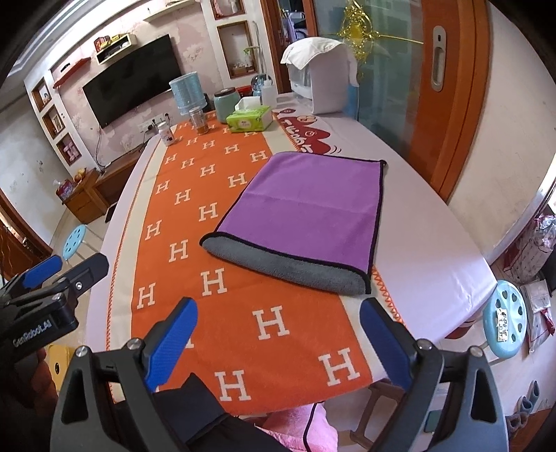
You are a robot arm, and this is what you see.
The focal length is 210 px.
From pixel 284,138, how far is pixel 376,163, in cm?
About 28.8 centimeters.
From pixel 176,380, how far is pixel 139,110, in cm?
About 250.7 centimeters.
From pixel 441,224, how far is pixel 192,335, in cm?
About 50.1 centimeters.
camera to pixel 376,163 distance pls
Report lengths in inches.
The camera is 17.6 inches from pixel 376,163.
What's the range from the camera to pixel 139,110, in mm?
Pixel 139,110 sits about 1614 millimeters away.
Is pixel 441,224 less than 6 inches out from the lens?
Nope.
